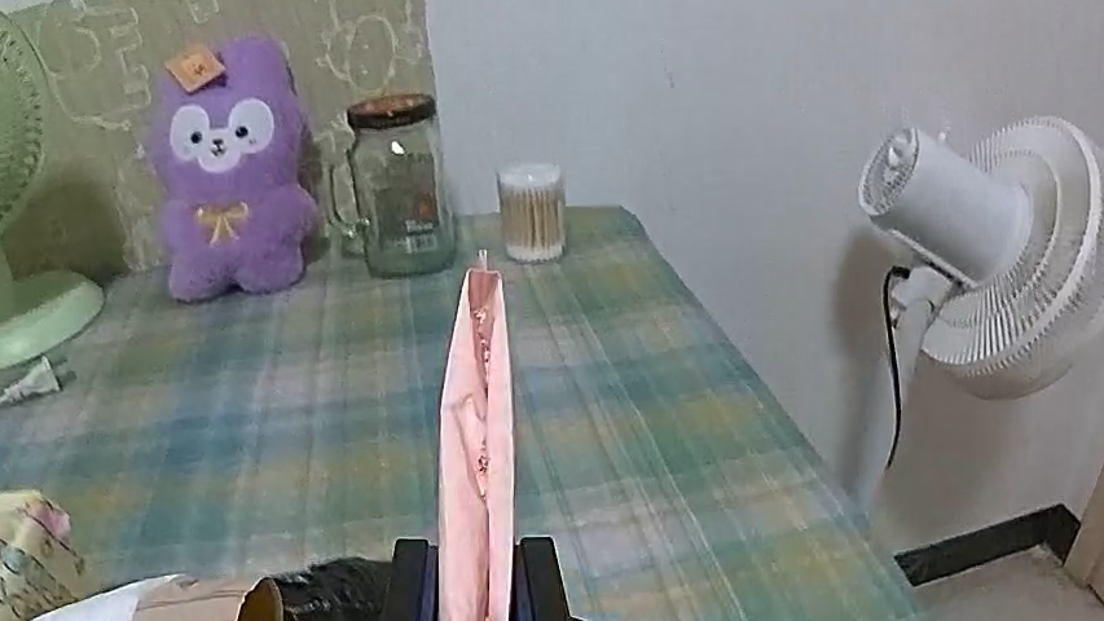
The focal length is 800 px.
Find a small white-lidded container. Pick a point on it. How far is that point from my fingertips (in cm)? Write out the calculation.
Where the fingertips would meet: pixel (475, 583), depth: about 12.9 cm
Small white-lidded container: pixel (528, 193), depth: about 64.1 cm
Ahead = object depth - fingertip depth = 64.1 - 12.9 = 51.2 cm
Right of the fingertips: about 4.8 cm
Down from the fingertips: about -17.5 cm
Total distance = sqrt(ahead^2 + right^2 + down^2) = sqrt(51.2^2 + 4.8^2 + (-17.5)^2) = 54.3 cm
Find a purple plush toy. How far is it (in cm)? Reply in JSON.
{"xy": [227, 146], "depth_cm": 62.7}
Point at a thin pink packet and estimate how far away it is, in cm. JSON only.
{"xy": [478, 474], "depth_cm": 11.1}
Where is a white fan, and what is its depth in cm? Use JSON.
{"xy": [1017, 228], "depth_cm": 60.6}
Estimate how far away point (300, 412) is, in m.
0.499
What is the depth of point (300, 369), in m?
0.547
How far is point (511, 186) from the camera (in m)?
0.645
